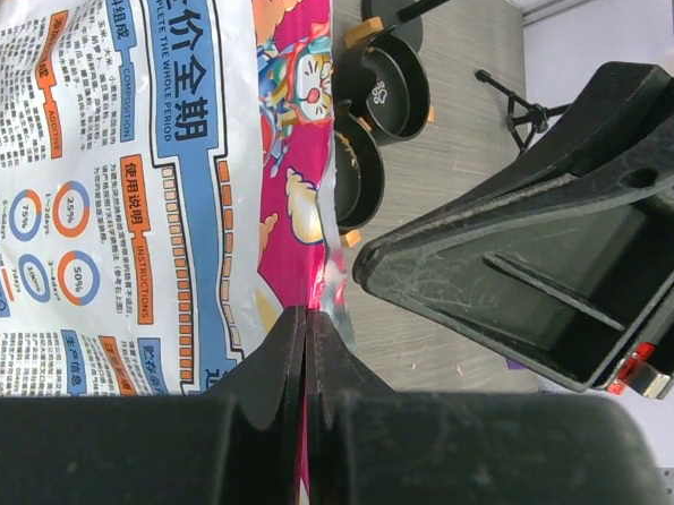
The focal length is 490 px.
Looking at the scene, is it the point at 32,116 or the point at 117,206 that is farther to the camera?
the point at 32,116

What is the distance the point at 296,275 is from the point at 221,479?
11.3cm

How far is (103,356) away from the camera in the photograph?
206 mm

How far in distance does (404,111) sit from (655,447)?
683 millimetres

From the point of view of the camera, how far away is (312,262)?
0.14 m

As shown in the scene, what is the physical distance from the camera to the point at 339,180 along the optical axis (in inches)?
21.79

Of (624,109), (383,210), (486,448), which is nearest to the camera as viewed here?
(486,448)

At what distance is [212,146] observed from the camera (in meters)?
0.16

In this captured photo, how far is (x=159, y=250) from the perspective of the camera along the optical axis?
179 millimetres

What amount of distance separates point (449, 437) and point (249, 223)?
0.13 meters

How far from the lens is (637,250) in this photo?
0.15 metres

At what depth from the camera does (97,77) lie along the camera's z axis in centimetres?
18.9

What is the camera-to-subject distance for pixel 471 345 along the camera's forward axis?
76.7 centimetres

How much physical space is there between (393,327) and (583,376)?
491mm

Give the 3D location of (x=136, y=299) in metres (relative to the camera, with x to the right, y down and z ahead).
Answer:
(-0.079, 0.018, 0.187)

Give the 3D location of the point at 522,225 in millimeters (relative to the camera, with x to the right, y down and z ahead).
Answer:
(52, -7, 140)

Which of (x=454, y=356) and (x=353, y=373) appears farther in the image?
(x=454, y=356)

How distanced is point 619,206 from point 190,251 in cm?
13.8

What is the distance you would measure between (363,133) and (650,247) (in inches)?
16.76

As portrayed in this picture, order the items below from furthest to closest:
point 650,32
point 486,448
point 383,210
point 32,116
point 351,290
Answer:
point 650,32
point 383,210
point 351,290
point 32,116
point 486,448

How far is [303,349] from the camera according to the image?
10.5cm

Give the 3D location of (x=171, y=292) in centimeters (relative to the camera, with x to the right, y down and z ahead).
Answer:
(-6.2, 1.5, 17.9)

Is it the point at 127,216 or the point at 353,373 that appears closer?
the point at 353,373
